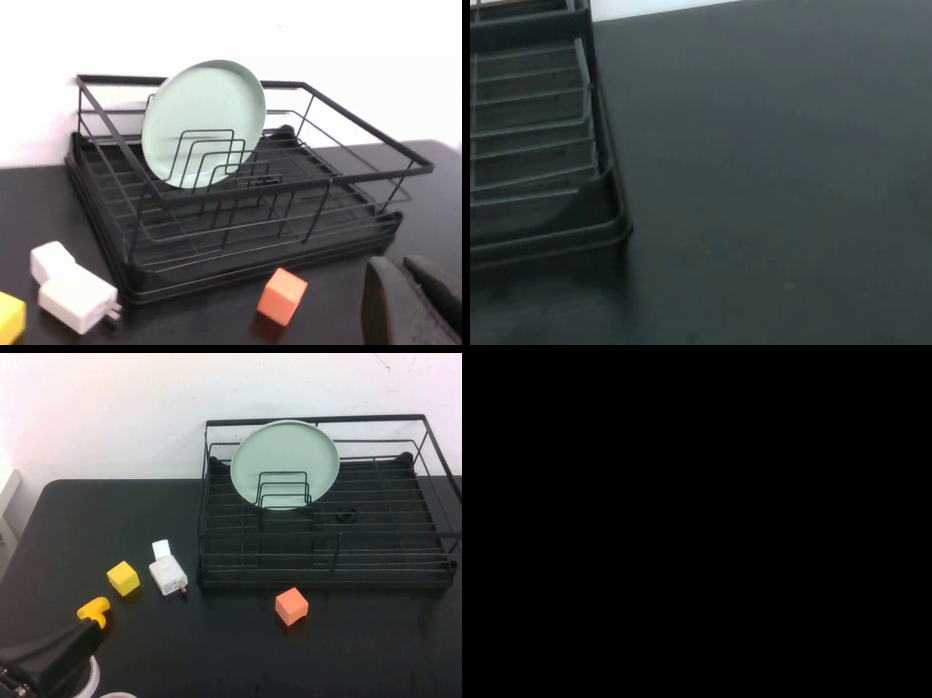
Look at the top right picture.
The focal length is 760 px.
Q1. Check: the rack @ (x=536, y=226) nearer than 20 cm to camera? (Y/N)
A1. N

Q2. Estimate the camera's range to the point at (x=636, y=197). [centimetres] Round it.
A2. about 45 cm

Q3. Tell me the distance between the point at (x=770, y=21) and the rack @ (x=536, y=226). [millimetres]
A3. about 306 mm

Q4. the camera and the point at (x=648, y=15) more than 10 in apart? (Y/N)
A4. Y

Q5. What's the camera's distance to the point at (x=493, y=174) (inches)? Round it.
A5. about 18 in

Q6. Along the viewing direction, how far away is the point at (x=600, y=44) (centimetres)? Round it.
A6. about 61 cm

